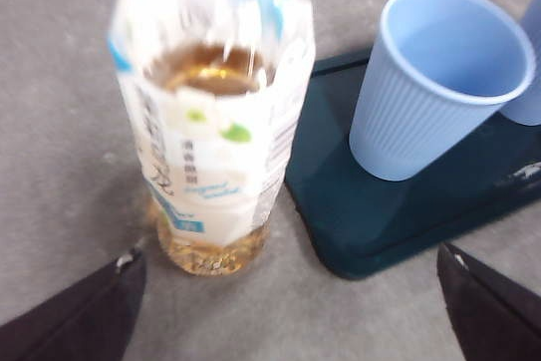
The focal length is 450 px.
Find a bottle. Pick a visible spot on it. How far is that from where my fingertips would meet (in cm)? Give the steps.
Where the fingertips would meet: pixel (297, 258), depth ≈ 12.3 cm
Bottle: pixel (211, 39), depth ≈ 12.3 cm
Ahead = object depth - fingertip depth = 12.3 - 12.3 = 0.0 cm
Right of the fingertips ≈ -2.3 cm
Down from the fingertips ≈ -6.0 cm
Straight-line distance = √(ahead² + right² + down²) = √(0.0² + (-2.3)² + (-6.0)²) = 6.4 cm
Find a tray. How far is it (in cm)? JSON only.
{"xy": [367, 221], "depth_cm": 29.7}
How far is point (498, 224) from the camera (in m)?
0.314
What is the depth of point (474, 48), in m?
0.272
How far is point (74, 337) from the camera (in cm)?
8.9
